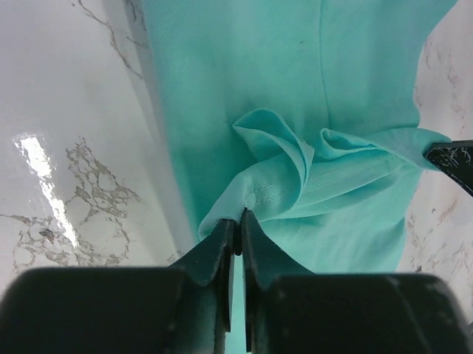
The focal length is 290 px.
**Is the teal cloth located at (x=291, y=114) sitting left or right of the fingertips? Tell me briefly.**
Confirmed: right.

**From the fingertips, how far forward (along the gripper axis) is the teal cloth located at (x=291, y=114)? Measure in mm. Tell me briefly.**
About 75 mm, forward only.

